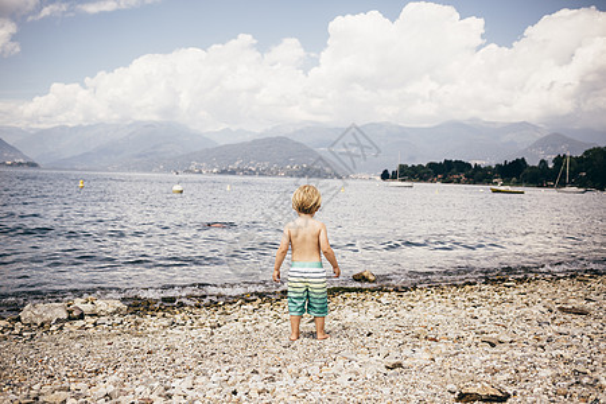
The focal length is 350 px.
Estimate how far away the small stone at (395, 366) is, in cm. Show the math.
Edges: (384, 367), (403, 364)
Real size: about 32.9 cm
Size in the image = sqrt((403 - 384)^2 + (367 - 364)^2) = 19 px
Distance = focal length * real size / size in the image = 350 * 32.9 / 19 = 606.1 cm
